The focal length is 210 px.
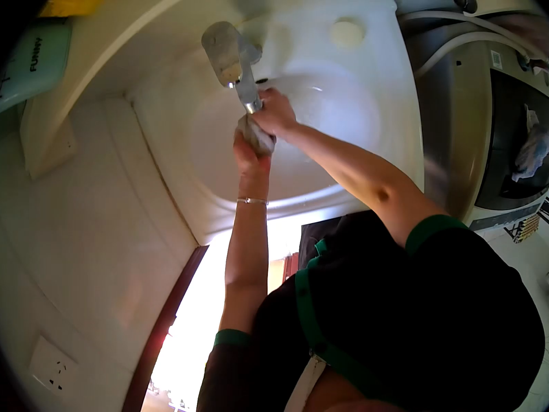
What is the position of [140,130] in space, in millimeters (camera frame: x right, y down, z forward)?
(-323, -179, 404)

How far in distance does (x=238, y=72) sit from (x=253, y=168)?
0.715 feet

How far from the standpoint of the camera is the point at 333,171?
0.334 meters

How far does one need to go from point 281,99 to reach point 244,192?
0.203m

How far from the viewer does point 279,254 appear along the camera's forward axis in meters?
1.686

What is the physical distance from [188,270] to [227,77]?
1.497ft

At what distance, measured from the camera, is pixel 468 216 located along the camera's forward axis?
339 millimetres

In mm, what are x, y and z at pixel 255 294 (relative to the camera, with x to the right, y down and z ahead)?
(-34, 147, 330)

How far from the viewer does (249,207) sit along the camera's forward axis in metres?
0.393

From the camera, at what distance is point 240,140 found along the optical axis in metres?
0.400

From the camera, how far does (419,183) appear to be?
39.2 cm

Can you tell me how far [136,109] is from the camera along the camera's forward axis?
1.246 feet

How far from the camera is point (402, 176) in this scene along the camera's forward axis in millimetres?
247

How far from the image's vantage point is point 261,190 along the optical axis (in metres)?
0.404

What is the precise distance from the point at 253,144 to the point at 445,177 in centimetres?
47.2

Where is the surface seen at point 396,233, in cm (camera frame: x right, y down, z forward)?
(15.8, 3.5, 24.0)
